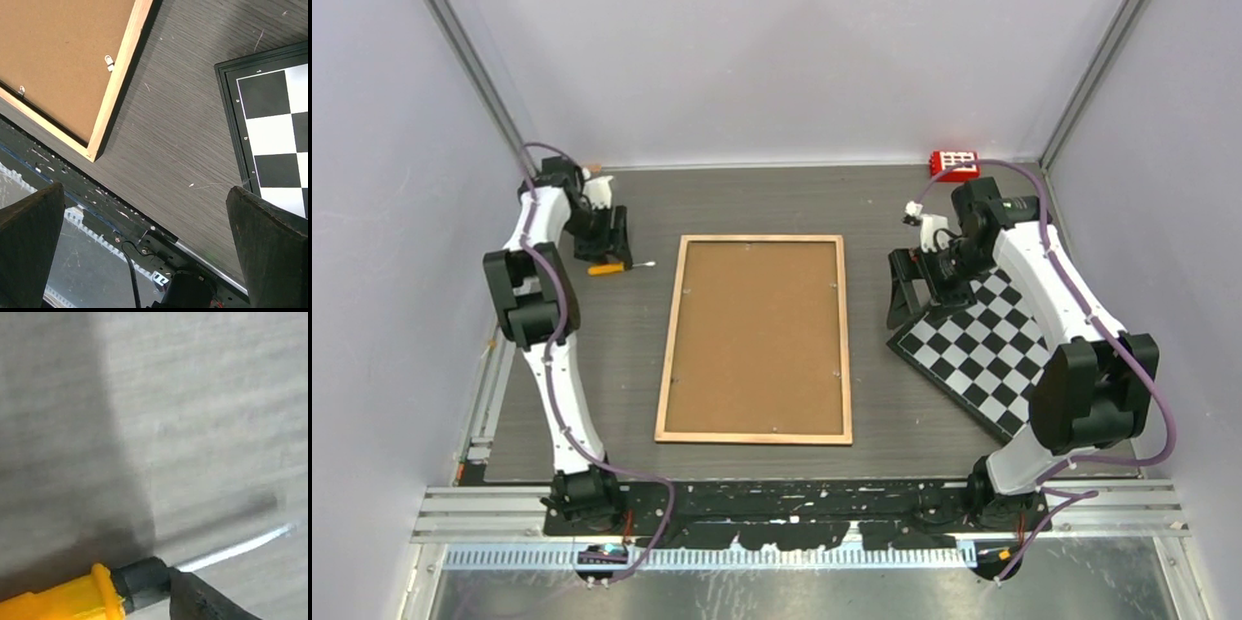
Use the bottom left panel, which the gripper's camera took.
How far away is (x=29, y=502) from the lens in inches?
5.45

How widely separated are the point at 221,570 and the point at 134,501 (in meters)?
0.044

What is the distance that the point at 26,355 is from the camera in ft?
0.402

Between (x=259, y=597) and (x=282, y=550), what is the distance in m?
0.019

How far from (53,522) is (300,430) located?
2.99 inches

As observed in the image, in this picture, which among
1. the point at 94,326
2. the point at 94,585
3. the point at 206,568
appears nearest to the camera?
the point at 94,326

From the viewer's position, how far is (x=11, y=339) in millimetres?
120

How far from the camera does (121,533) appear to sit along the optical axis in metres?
0.154

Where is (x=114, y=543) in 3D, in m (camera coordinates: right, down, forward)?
(-0.012, 0.023, 0.154)

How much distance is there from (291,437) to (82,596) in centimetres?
7.6

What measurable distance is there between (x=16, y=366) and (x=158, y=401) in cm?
3.8

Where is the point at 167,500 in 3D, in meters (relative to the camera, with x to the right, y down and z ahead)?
(0.003, 0.010, 0.155)

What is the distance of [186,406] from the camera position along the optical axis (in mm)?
144

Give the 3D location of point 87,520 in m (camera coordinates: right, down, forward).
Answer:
(-0.019, 0.015, 0.147)

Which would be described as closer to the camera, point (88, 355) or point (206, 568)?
point (88, 355)

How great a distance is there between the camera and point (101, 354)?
0.425 ft

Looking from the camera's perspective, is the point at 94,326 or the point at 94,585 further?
the point at 94,585

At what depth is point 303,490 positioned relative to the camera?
17.2 cm

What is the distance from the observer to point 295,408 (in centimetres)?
15.7

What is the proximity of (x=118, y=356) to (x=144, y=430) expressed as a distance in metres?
0.021

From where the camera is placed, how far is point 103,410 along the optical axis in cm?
13.6

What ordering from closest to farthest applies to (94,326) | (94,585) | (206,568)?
(94,326)
(94,585)
(206,568)
